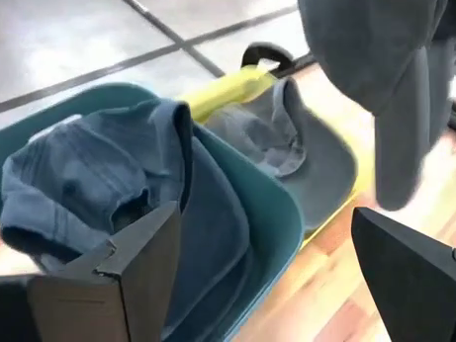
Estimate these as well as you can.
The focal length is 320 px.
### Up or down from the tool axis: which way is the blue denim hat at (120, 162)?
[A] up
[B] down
[B]

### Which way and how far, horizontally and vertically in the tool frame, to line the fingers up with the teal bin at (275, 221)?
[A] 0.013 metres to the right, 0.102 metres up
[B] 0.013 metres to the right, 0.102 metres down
[B]

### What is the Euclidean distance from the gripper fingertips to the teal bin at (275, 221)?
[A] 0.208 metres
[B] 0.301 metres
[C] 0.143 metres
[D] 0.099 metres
[A]

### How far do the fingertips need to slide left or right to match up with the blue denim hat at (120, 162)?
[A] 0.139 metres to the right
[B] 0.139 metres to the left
[B]

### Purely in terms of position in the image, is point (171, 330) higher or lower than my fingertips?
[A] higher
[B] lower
[B]

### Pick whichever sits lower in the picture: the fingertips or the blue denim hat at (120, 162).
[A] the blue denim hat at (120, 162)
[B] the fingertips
[B]

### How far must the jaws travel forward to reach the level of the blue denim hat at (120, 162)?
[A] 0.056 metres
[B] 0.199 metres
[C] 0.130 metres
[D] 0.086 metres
[B]

